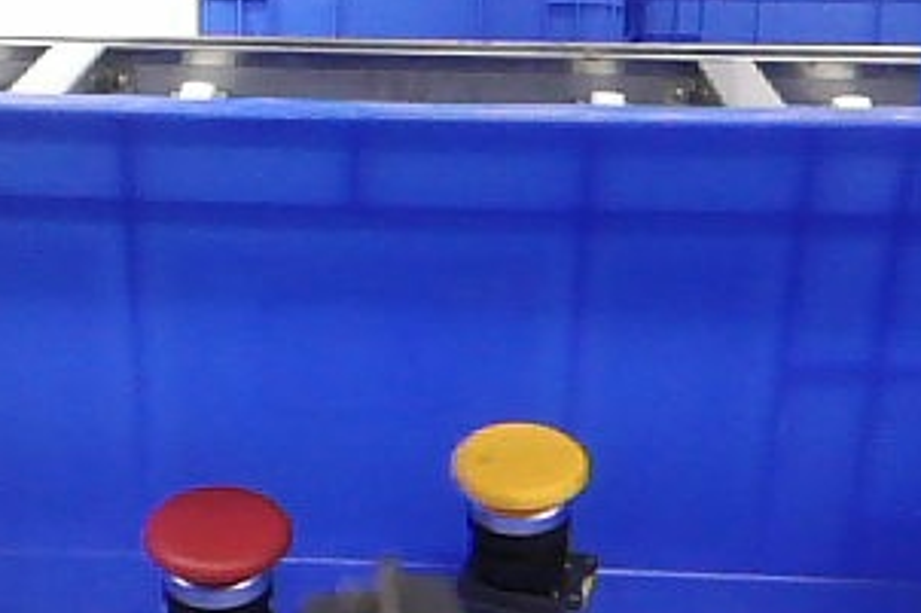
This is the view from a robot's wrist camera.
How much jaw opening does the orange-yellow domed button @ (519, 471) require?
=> That'd be about 3.8 cm.
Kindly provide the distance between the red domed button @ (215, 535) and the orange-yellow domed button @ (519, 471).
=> approx 8.6 cm
